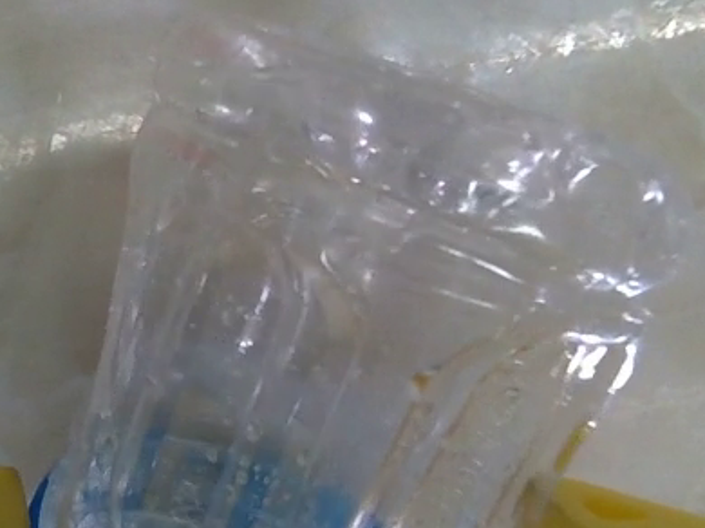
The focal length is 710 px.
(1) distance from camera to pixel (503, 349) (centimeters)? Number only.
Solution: 12.2
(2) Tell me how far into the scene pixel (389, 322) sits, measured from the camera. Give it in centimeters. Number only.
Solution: 11.3
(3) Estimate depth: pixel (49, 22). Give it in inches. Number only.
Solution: 4.1
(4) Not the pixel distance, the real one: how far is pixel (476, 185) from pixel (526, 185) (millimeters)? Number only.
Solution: 9
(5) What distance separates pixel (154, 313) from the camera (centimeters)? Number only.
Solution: 10.8
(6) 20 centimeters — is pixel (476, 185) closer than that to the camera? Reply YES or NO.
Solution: YES.
